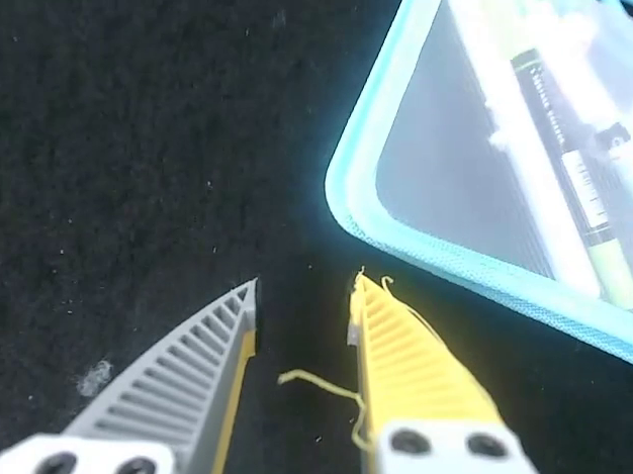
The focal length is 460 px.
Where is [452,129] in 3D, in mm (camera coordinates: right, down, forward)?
(57, -45, 196)

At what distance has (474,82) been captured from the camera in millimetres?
202

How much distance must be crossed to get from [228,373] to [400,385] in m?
0.036

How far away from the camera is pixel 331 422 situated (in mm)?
163

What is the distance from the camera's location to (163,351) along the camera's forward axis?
9.7 cm

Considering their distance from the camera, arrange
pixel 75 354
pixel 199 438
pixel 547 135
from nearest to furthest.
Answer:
pixel 199 438, pixel 75 354, pixel 547 135

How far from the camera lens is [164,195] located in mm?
170

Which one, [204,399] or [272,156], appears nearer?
[204,399]

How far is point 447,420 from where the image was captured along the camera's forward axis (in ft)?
0.266

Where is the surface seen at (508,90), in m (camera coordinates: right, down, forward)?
(0.084, -0.064, 0.204)

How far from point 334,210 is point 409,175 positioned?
0.036m

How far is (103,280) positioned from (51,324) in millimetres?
21

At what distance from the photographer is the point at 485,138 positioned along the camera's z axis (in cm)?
19.7

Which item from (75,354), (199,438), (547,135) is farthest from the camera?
(547,135)

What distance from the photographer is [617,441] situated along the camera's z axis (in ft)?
0.596

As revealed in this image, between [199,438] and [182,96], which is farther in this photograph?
[182,96]

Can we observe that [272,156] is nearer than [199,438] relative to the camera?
No

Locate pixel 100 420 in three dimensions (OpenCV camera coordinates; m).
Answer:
(-0.037, 0.032, 0.079)

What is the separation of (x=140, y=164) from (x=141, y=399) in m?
0.110

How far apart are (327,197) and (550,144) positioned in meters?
0.103

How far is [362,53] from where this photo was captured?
0.200m

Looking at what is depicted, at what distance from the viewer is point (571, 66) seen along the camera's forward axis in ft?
0.697

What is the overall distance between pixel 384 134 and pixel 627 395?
0.466 ft
